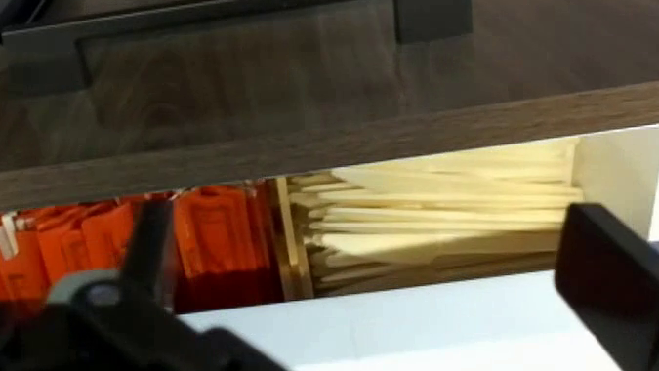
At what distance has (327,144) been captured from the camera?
0.937 ft

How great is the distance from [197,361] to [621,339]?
89 millimetres

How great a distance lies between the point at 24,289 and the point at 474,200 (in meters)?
0.251

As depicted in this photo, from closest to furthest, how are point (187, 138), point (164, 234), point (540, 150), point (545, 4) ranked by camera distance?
point (164, 234)
point (187, 138)
point (545, 4)
point (540, 150)

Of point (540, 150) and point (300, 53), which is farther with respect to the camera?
point (540, 150)

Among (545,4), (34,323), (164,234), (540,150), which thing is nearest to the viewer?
(34,323)

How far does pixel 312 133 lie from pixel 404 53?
76 mm

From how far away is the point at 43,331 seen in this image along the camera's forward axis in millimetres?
110

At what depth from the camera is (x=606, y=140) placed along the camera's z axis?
37.7 centimetres

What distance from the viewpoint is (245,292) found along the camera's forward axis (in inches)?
15.77

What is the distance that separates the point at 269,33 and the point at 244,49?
0.84 inches

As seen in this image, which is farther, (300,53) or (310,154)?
(300,53)

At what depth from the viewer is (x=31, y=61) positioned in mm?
325

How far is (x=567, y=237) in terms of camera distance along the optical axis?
6.61 inches

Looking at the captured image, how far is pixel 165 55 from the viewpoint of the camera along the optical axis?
1.182 feet

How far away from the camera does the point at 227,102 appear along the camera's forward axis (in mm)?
310

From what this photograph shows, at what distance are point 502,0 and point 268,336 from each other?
20.5 centimetres

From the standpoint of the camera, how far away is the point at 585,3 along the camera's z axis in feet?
1.179

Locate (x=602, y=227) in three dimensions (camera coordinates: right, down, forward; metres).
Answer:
(0.054, 0.008, 0.153)

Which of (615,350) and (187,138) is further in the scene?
(187,138)

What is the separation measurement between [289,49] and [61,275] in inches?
6.70

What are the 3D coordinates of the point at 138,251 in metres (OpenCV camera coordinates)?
(-0.035, 0.012, 0.129)

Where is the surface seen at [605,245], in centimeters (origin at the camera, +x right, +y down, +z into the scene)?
(5.4, 1.2, 15.1)
